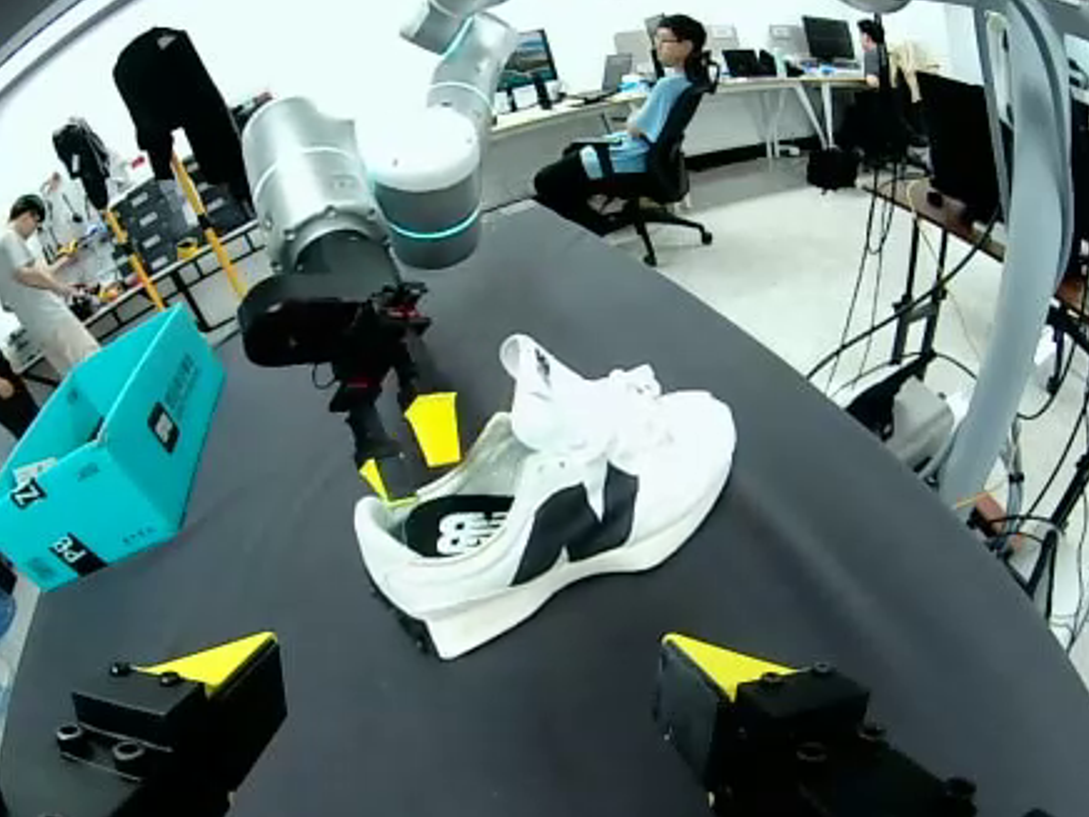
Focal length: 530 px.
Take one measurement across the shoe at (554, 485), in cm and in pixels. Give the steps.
True span ≈ 23.4 cm
Endpoints: (425, 627), (653, 379)
Span in the image = sqrt((653 - 425)^2 + (627 - 379)^2) = 337 px
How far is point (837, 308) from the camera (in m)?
1.689
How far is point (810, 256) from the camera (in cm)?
203.2
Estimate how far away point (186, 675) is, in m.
0.075
